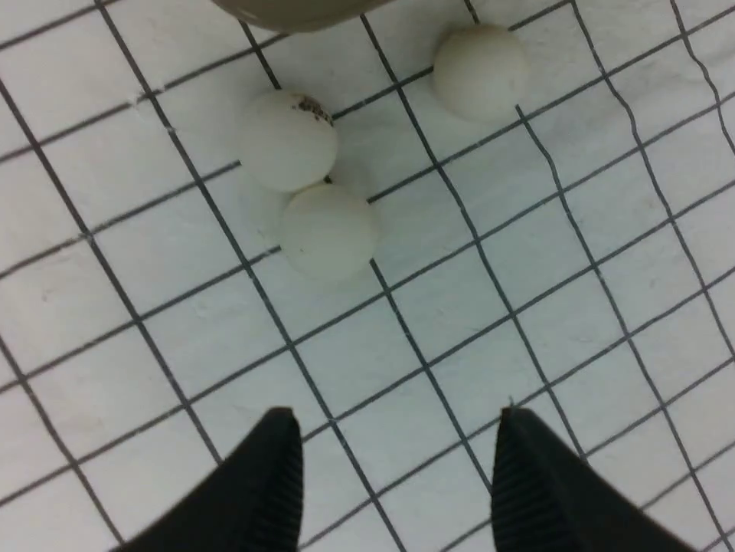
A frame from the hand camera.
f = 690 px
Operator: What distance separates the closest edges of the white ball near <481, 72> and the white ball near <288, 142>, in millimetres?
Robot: 51
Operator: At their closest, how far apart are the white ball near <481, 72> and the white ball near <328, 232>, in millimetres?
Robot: 56
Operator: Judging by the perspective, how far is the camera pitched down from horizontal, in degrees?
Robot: 78
